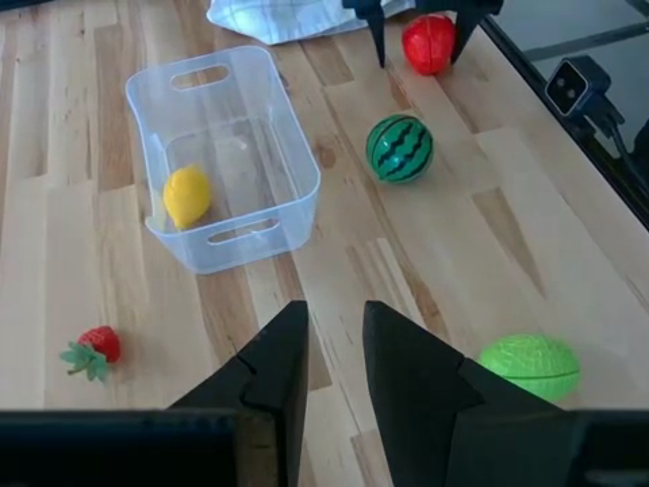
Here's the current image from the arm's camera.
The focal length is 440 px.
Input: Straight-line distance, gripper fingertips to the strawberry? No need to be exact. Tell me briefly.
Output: roughly 0.29 m
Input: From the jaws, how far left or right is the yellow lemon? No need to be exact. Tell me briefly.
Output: Looks like 0.12 m to the left.
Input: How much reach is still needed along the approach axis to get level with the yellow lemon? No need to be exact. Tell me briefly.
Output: 0.29 m along the approach axis.
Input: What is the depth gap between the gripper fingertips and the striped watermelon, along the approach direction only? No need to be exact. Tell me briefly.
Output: 0.31 m more.
